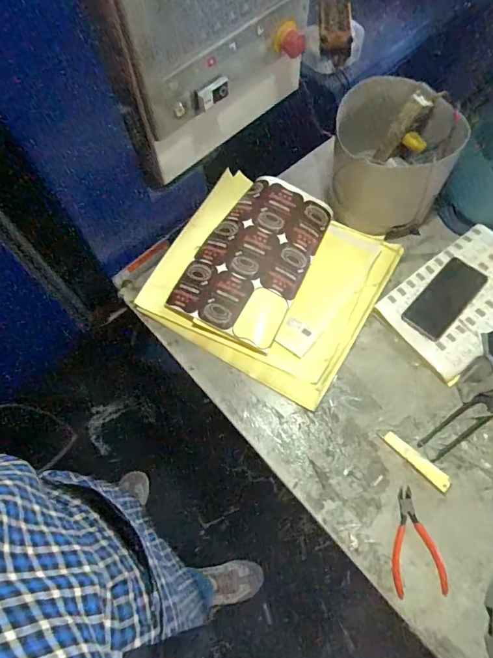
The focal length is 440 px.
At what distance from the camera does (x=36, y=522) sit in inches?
12.94

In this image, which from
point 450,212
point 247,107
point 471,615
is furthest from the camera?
point 450,212

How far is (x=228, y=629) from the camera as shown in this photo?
118.2 centimetres

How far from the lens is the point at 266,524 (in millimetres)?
1260

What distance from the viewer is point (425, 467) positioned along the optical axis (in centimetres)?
70.2

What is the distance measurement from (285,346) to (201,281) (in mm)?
201

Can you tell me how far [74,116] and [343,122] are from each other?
0.483 m

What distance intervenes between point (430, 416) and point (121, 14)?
0.711 m

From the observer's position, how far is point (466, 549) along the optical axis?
25.97 inches

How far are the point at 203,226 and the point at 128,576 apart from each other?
24.53 inches

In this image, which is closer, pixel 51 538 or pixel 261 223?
pixel 51 538

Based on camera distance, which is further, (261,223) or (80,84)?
(261,223)

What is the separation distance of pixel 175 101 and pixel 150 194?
17.3cm

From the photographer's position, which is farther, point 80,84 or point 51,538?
point 80,84

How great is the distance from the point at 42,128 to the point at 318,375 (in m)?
0.561

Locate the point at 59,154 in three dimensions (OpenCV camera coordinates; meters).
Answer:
(-0.270, -0.252, 0.632)

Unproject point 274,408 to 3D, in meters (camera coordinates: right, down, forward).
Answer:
(0.048, 0.137, 0.759)

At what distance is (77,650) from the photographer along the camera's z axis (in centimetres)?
25.6

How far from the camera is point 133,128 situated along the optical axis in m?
0.618

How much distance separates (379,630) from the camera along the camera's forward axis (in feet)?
3.622

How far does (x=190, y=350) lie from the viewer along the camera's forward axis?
2.664 feet

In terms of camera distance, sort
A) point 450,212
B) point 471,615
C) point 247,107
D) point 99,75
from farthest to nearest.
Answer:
1. point 450,212
2. point 247,107
3. point 471,615
4. point 99,75

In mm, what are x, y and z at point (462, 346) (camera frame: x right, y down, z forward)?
(380, 30, 771)
